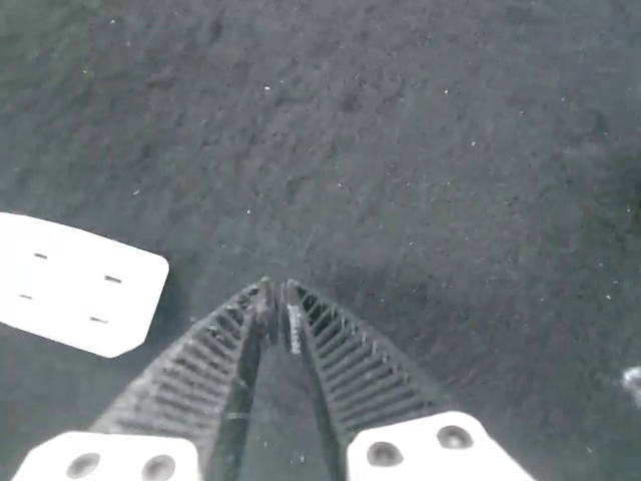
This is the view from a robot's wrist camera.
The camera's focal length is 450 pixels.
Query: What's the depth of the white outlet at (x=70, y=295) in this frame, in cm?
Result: around 13 centimeters
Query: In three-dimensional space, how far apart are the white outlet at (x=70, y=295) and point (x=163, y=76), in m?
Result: around 0.07 meters
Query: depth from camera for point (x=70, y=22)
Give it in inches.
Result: around 6 inches
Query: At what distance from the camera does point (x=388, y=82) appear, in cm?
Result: around 15 centimeters
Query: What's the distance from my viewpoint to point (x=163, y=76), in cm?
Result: around 15 centimeters
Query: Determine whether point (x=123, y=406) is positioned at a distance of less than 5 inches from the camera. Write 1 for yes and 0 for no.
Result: 1
